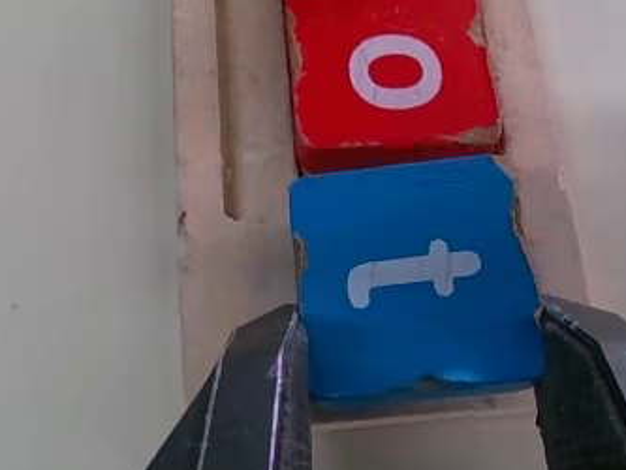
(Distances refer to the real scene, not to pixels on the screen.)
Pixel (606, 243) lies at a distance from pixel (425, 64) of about 4.1 cm.
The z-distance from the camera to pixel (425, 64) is 11.6 cm.
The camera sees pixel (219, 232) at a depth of 11.5 cm.
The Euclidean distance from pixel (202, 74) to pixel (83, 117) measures 2.1 cm.
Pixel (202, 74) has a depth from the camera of 12.6 cm.
